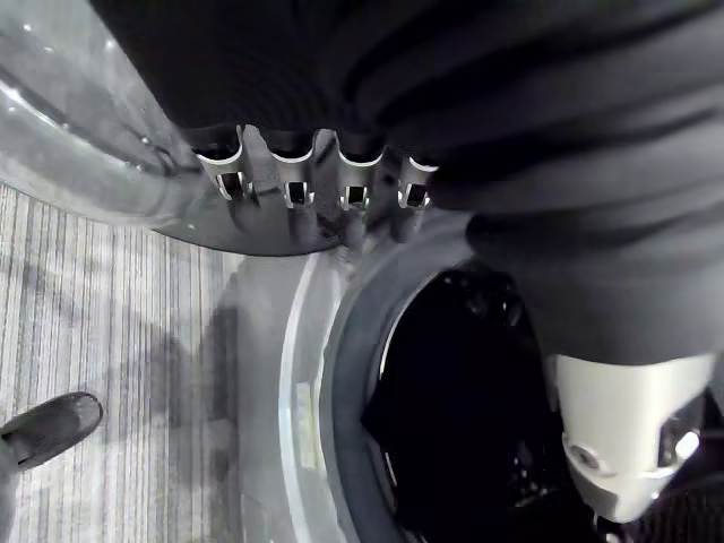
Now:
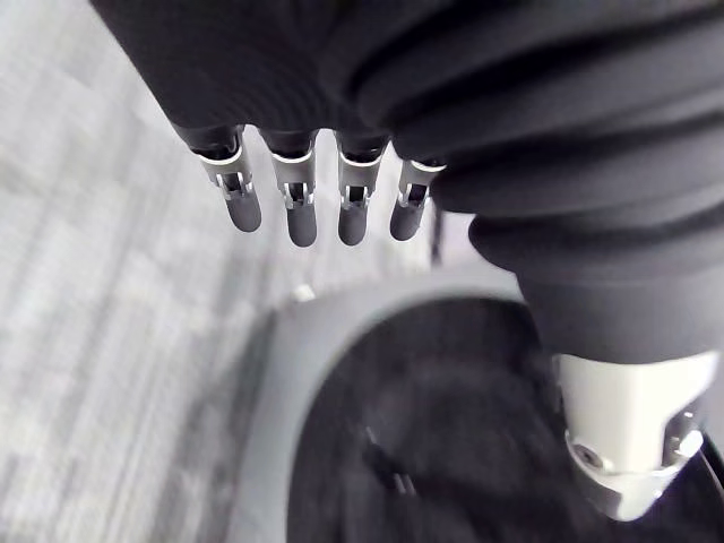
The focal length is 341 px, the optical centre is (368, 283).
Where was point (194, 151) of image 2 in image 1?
on the gripper
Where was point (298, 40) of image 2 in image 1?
on the gripper
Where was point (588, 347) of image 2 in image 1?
on the gripper
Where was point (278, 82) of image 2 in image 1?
on the gripper
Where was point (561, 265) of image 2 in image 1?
on the gripper
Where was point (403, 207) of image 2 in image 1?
on the gripper
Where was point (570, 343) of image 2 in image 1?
on the gripper
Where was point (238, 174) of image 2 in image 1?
on the gripper
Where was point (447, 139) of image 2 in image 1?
on the gripper
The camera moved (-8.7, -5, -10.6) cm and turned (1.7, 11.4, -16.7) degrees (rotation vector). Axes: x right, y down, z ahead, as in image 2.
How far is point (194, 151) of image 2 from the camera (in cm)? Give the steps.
Match in image 1: it moves with the camera, so can't triangulate
Depth by eye ≈ 12.1 cm
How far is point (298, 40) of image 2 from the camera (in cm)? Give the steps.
Match in image 1: it moves with the camera, so can't triangulate
Depth by eye ≈ 6.1 cm
